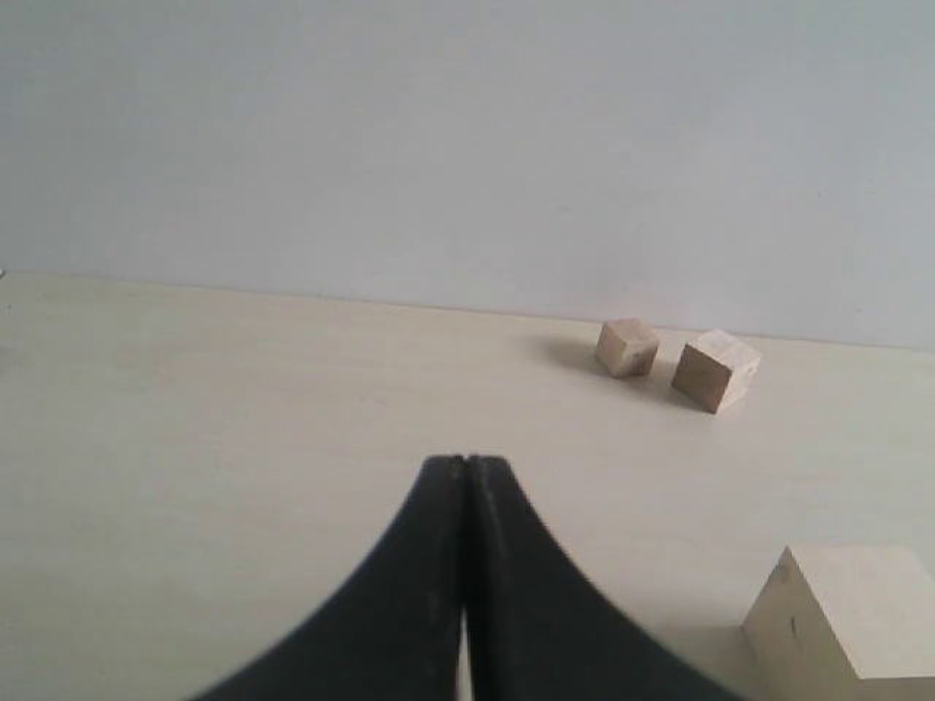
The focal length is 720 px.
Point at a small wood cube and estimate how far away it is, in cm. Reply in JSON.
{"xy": [719, 364], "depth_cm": 63.2}
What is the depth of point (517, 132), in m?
0.634
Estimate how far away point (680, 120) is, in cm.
63.3
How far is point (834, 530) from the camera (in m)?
0.544
